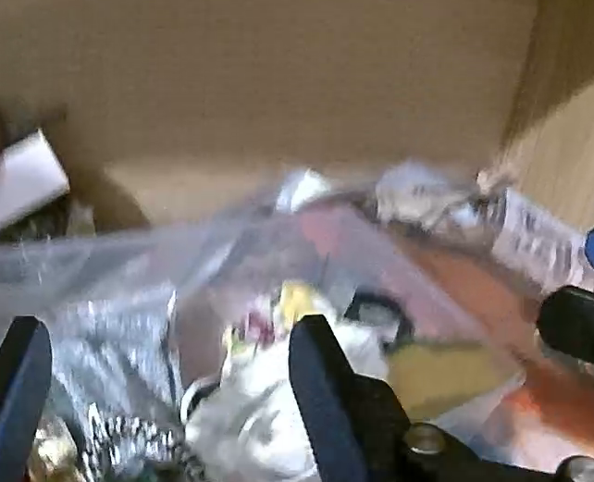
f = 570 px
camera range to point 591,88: 44.6 centimetres
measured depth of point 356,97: 45.0 centimetres
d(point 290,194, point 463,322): 21.7 centimetres
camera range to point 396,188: 52.3 centimetres
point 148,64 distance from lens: 35.6 centimetres
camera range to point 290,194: 46.8 centimetres
